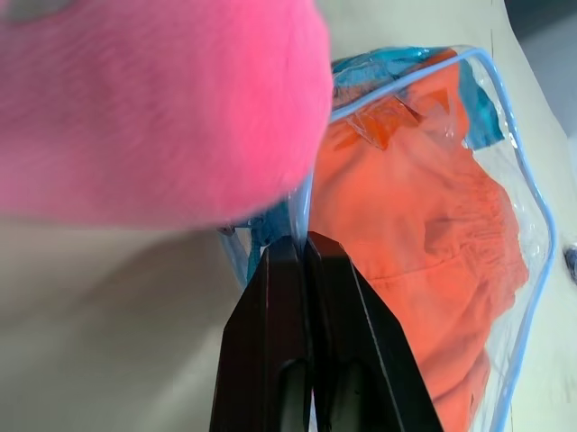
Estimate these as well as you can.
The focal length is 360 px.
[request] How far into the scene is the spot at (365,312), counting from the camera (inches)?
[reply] 2.6 in.
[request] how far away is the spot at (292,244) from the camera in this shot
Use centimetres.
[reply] 7.6 cm.
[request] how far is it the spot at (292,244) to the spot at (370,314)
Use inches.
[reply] 0.8 in.
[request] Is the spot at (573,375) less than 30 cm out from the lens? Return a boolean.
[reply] False
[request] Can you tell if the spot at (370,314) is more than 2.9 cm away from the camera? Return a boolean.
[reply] True
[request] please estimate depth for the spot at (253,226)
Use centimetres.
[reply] 9.1 cm.
